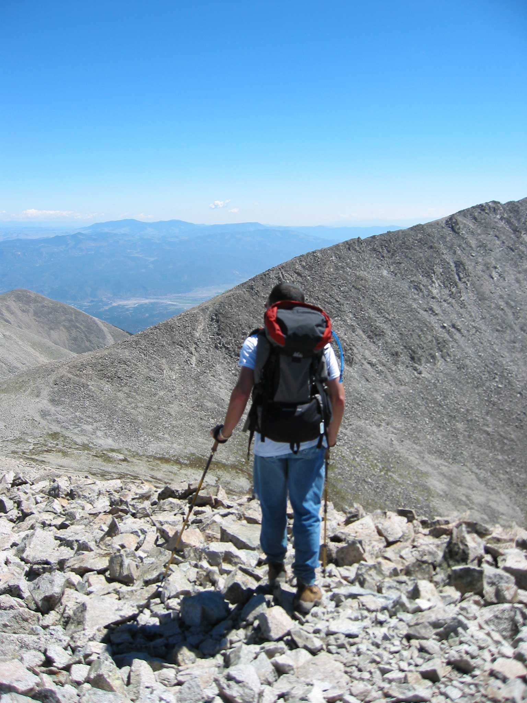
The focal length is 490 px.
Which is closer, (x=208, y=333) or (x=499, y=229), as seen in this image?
(x=208, y=333)

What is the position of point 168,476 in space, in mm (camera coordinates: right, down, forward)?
(-5753, 7535, 29750)

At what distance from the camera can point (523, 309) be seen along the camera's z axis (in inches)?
2427

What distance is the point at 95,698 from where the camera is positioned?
15.0 ft

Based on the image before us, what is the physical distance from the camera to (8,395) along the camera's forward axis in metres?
39.6

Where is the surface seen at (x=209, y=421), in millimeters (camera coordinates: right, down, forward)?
(-4496, 5809, 40969)

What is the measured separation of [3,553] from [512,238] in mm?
77522

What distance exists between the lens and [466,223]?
70.9 m

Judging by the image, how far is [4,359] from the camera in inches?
2689

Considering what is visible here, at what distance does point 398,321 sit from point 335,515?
1752 inches

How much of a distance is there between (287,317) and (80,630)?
4.38 m

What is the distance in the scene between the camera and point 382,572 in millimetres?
7152

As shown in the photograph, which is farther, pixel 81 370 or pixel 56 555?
pixel 81 370

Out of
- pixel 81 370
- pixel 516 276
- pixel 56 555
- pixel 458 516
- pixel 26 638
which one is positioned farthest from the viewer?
pixel 516 276

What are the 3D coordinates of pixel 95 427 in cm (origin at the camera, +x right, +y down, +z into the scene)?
(-1262, 570, 3694)

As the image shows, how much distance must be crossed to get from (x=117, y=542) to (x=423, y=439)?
128 ft

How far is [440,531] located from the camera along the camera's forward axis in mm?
9641

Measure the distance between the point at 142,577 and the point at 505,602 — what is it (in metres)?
4.84

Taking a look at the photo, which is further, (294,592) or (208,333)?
(208,333)

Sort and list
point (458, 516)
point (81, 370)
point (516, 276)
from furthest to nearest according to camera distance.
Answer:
point (516, 276) > point (81, 370) > point (458, 516)

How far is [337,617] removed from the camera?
5852 mm

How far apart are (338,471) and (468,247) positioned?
144 feet

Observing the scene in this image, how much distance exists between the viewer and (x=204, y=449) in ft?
121
